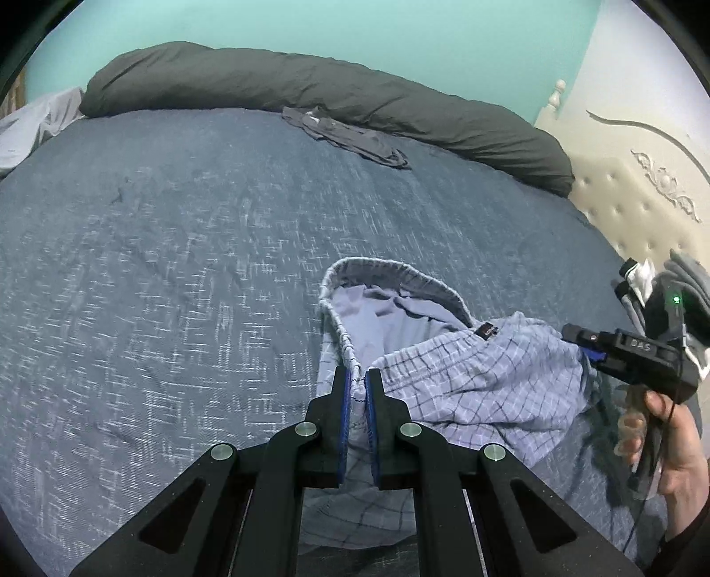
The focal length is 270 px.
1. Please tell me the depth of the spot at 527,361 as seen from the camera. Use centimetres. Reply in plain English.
About 15.2 centimeters.
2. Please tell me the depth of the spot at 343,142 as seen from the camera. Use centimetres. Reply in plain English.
About 48.4 centimeters.
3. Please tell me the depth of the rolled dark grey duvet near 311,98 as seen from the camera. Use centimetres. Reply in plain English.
About 54.9 centimeters.
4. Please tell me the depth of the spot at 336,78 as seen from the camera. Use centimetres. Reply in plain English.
About 56.1 centimeters.
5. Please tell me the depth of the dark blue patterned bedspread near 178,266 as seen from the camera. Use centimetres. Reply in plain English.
About 18.6 centimeters.
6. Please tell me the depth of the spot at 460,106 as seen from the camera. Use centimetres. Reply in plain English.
About 67.7 centimeters.
